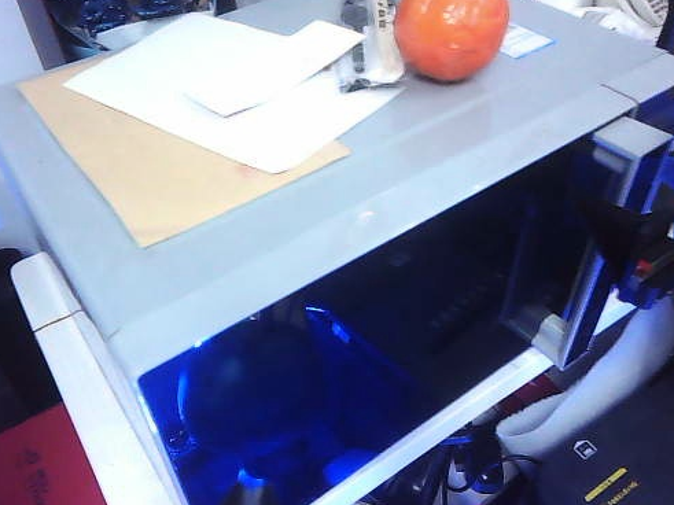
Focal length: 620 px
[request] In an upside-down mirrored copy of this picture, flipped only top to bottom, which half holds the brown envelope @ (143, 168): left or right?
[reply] left
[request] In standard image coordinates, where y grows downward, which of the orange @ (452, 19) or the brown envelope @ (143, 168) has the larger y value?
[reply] the brown envelope
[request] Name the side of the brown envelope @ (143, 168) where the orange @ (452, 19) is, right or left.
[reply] right
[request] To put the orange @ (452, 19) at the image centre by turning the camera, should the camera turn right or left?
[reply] right
